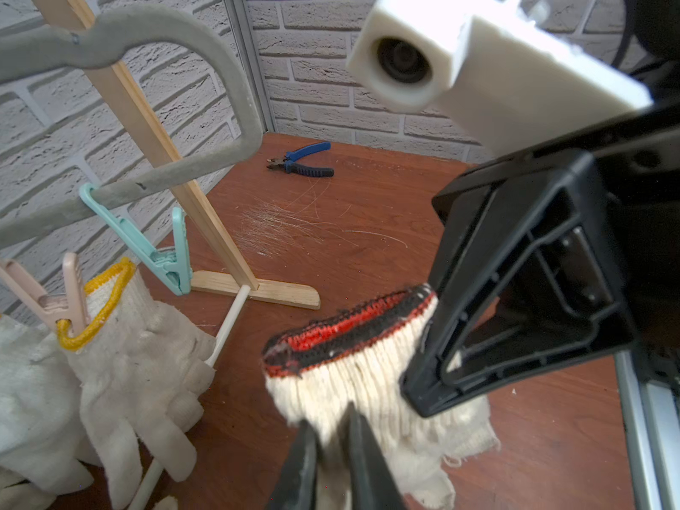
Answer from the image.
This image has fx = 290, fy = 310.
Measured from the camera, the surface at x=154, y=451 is 26 cm away.
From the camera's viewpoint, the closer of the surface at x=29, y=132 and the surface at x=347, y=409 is the surface at x=347, y=409.
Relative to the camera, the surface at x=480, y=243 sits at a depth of 10 cm.
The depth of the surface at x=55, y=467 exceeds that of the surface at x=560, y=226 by 14 cm.
